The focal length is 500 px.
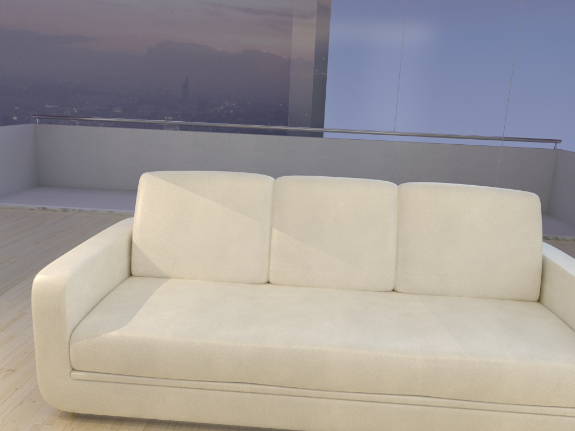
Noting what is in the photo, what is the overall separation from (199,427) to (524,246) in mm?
1559

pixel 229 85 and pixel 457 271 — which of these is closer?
pixel 457 271

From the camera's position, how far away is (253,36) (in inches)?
404

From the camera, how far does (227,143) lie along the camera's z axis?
231 inches

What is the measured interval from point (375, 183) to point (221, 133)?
12.6 feet

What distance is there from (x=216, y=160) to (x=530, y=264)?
14.0ft

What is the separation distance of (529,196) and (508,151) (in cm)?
260

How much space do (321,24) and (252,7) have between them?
20.6 feet

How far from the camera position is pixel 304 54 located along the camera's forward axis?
4.54m

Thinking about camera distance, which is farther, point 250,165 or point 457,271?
point 250,165

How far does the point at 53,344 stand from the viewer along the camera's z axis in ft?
5.86

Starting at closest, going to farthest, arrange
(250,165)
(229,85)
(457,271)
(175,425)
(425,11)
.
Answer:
(175,425) < (457,271) < (425,11) < (250,165) < (229,85)

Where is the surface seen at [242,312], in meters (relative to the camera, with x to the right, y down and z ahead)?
(-0.18, 0.38, 1.96)

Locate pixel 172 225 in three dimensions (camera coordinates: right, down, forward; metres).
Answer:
(-0.52, 0.04, 2.27)

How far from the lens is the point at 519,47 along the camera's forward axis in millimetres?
4414

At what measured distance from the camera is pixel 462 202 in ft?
7.34

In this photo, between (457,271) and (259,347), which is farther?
(457,271)

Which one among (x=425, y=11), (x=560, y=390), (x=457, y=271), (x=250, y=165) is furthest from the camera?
(x=250, y=165)

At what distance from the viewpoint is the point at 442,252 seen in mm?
2206

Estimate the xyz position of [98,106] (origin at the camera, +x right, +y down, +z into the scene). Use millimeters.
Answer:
(-3318, -1918, 8744)

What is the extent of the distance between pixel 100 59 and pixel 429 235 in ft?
26.1

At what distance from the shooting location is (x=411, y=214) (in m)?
2.25

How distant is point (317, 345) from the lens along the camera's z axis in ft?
5.73
